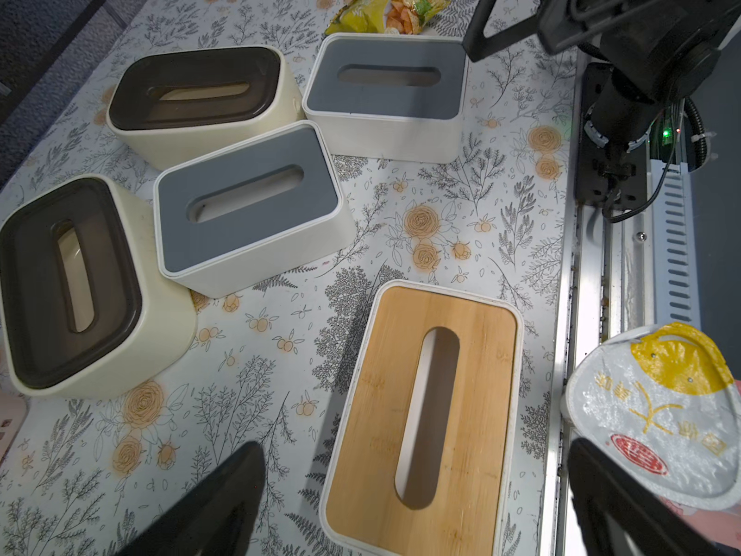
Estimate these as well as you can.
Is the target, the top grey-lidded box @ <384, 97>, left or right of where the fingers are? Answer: left
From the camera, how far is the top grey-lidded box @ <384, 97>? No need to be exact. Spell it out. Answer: thirty-four centimetres
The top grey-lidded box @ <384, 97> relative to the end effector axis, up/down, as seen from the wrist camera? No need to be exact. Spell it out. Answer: ten centimetres up
